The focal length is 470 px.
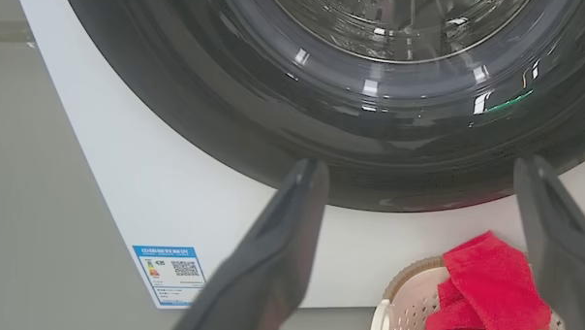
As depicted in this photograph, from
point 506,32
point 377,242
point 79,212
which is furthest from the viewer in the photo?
point 79,212

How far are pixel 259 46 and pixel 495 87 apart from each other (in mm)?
212

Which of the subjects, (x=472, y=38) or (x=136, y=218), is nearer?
(x=472, y=38)

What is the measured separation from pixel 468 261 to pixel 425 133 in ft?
0.527

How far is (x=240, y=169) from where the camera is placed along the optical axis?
17.93 inches

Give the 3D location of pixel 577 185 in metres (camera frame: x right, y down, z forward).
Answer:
(0.289, 0.025, 0.436)

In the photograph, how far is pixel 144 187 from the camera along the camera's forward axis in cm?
53.7

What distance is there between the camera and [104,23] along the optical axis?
38.8 centimetres

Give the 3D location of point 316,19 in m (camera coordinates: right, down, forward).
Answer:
(0.021, -0.131, 0.432)

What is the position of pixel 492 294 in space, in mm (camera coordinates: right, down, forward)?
(202, 136, 463)

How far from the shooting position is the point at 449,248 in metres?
0.518

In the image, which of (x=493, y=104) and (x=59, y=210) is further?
(x=59, y=210)

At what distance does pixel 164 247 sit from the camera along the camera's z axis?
594 mm

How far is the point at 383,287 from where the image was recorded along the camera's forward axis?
57.9cm

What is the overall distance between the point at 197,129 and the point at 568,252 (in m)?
0.387

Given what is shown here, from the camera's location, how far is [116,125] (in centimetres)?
49.1

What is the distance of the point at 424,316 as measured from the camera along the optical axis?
1.715ft

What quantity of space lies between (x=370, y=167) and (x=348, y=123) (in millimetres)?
45

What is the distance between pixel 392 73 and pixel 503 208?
7.33 inches

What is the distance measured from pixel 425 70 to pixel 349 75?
0.073 meters

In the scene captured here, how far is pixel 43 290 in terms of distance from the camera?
76.7 cm

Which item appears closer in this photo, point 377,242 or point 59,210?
point 377,242

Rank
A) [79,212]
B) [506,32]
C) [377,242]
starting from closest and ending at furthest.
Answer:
[506,32] → [377,242] → [79,212]
